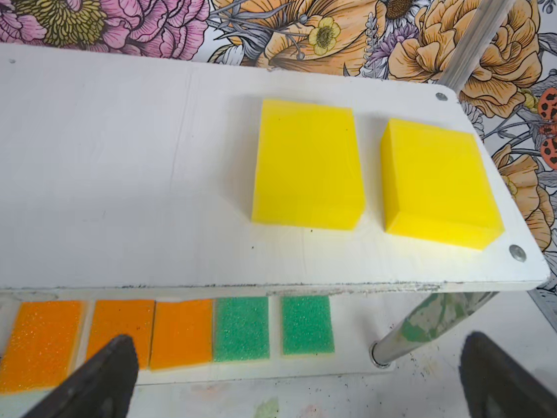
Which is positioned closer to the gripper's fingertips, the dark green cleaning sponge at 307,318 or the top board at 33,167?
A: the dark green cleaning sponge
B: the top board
B: the top board
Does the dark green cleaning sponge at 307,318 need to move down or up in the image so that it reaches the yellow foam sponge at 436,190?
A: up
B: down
A: up
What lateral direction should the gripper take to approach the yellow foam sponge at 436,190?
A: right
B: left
A: right
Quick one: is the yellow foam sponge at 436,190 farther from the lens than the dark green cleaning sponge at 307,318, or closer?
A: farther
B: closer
B: closer
